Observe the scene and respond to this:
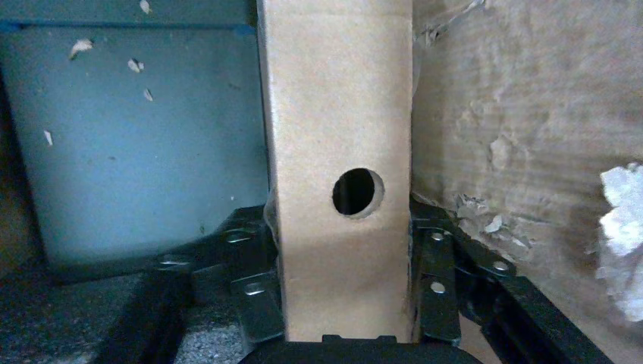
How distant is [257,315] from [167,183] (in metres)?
0.212

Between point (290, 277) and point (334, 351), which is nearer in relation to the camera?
point (334, 351)

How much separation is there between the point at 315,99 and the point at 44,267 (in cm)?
26.6

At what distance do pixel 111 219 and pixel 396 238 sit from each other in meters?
0.231

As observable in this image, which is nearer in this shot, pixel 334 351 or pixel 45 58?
pixel 334 351

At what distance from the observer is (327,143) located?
0.116 metres

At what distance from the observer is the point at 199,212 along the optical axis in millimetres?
272

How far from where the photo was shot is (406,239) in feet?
0.422

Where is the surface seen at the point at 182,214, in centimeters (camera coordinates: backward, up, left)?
(-26.9, -2.3, 11.5)

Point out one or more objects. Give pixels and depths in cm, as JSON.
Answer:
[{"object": "box", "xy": [341, 114], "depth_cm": 11.6}]

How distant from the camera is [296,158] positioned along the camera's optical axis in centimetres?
11.4

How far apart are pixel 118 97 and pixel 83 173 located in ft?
0.205

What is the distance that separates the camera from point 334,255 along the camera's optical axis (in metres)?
0.122

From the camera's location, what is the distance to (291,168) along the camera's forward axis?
0.114 metres

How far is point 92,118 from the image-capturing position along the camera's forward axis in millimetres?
236

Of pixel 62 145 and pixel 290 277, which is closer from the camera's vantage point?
pixel 290 277

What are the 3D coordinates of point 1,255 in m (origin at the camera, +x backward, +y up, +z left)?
(-0.230, -0.049, 0.226)

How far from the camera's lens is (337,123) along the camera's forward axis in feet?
0.380
